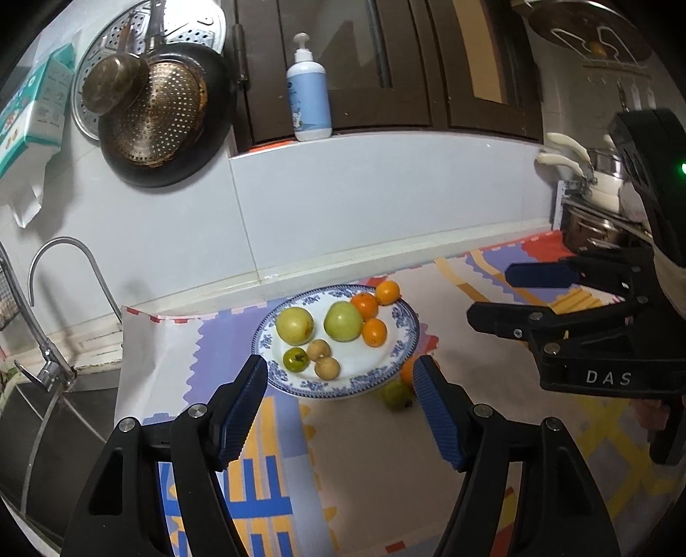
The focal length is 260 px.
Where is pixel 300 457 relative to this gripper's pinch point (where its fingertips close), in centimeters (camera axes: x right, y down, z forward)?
(-3.6, 11.6, 7.3)

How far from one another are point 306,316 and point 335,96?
370 millimetres

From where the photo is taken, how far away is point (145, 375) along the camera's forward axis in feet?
0.994

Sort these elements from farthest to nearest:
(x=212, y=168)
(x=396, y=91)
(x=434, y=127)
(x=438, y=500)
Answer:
(x=434, y=127)
(x=396, y=91)
(x=212, y=168)
(x=438, y=500)

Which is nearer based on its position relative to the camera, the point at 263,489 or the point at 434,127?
the point at 263,489

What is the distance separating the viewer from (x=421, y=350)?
0.303m

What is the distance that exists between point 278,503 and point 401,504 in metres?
0.101

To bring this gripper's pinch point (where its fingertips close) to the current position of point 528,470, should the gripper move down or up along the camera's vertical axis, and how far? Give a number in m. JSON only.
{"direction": "down", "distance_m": 0.021}

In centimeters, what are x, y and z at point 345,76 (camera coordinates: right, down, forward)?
(1.1, -38.5, 35.8)

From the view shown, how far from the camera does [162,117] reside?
0.224 meters

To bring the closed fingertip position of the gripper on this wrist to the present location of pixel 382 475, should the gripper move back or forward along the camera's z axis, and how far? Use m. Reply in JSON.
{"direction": "forward", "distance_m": 0.049}

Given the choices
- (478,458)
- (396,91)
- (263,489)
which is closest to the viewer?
(478,458)

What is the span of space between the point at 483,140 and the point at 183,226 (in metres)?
0.548

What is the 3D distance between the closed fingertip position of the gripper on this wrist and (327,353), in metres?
0.172

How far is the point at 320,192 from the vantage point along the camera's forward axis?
379 mm

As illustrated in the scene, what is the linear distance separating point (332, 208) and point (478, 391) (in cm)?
32.5

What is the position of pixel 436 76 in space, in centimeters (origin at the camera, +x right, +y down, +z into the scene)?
(19.0, -42.5, 36.4)

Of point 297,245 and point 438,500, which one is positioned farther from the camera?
point 297,245

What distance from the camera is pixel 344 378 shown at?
27.6 cm

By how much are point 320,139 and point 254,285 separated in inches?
9.99

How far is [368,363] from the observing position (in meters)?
0.294

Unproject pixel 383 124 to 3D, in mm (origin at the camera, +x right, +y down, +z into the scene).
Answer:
(79, -301, 404)

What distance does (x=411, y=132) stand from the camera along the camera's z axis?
375mm

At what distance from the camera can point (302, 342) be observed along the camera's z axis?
1.063 feet

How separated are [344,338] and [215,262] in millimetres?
241

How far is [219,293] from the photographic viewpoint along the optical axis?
40.6 centimetres

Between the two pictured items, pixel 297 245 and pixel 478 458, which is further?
pixel 297 245
